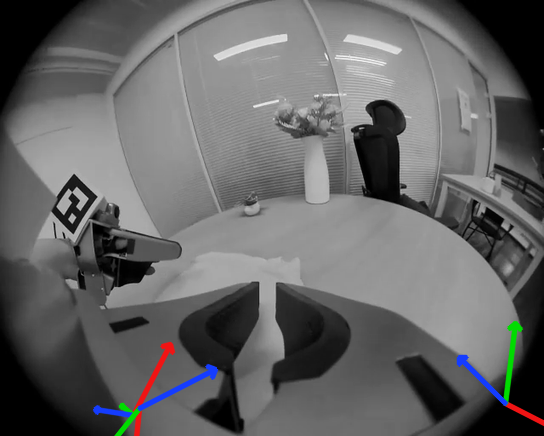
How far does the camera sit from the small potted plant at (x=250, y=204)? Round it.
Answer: The depth is 42 centimeters.
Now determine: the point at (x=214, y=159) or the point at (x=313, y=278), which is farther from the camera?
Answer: The point at (x=214, y=159) is the more distant one.
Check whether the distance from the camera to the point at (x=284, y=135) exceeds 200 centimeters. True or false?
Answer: false
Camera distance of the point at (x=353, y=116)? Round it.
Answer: It's 63 centimeters away.
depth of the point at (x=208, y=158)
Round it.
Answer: It's roughly 87 centimeters from the lens.
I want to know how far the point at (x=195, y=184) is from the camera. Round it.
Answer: That's 96 centimeters.
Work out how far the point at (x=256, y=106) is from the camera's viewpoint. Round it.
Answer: 68 centimeters.
